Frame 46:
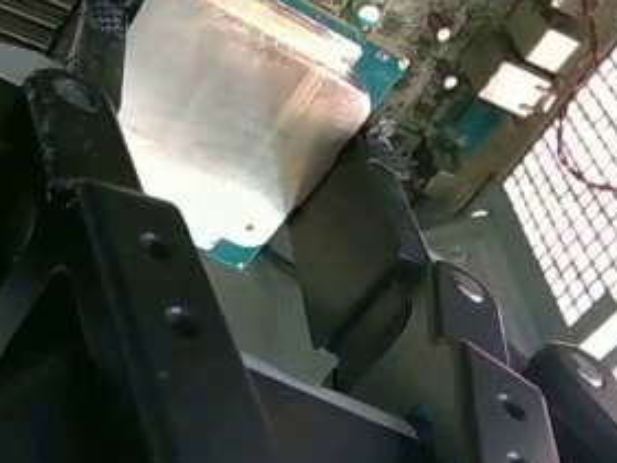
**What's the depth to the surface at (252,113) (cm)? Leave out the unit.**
14.5

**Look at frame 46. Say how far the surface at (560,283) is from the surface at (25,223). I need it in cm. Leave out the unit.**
23.8

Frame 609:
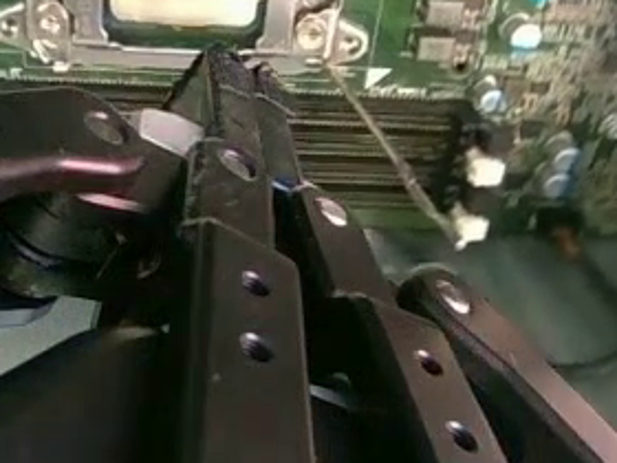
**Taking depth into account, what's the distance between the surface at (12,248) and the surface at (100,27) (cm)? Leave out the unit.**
13.2

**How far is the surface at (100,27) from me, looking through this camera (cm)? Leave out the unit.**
22.1

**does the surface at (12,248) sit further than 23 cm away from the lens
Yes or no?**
no

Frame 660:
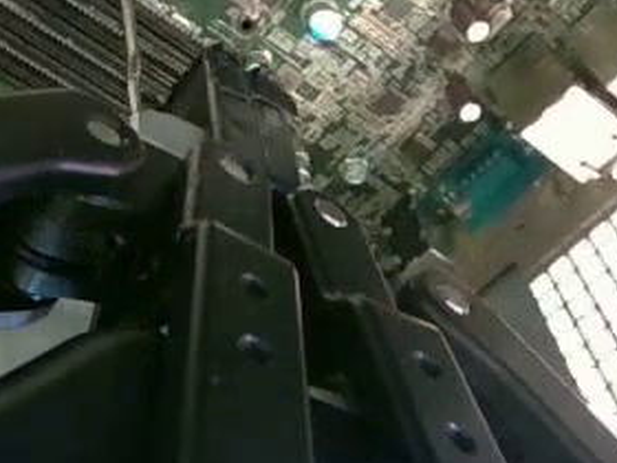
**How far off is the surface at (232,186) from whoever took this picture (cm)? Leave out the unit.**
11.5

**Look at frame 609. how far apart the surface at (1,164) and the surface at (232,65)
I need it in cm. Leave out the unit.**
7.1

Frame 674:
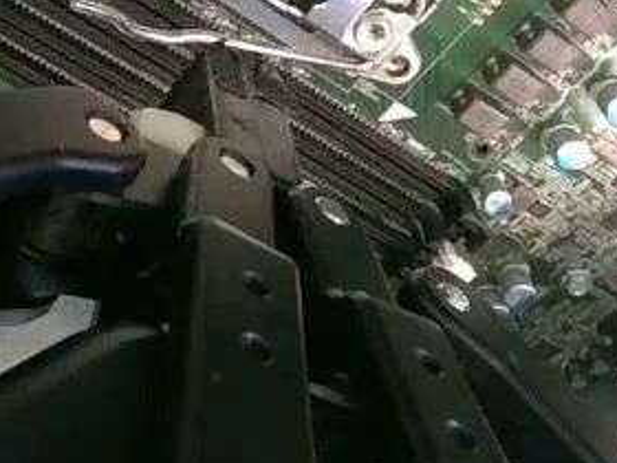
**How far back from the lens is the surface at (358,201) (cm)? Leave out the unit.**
22.0

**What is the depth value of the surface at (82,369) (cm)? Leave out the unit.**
7.8

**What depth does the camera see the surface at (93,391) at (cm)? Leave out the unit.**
7.7

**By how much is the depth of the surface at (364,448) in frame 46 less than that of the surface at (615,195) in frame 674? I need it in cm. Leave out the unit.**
14.1

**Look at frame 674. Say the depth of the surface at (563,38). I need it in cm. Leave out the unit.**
19.3

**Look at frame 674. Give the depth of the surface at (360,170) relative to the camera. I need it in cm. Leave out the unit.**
21.5

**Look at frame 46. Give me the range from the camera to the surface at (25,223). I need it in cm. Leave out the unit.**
9.6

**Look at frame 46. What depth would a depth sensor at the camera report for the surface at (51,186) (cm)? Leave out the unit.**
8.9

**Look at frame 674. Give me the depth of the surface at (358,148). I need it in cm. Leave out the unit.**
20.9

